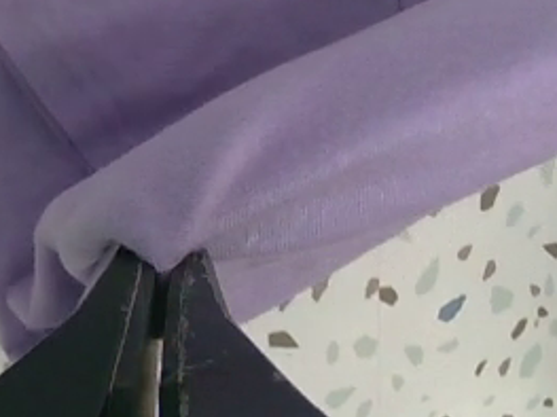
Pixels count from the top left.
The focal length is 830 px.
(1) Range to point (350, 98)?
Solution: 0.155 meters.
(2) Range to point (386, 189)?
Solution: 0.161 meters.
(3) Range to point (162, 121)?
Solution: 0.304 meters.
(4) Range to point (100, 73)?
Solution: 0.284 meters.
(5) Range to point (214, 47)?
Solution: 0.309 meters.
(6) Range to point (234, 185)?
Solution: 0.140 meters.
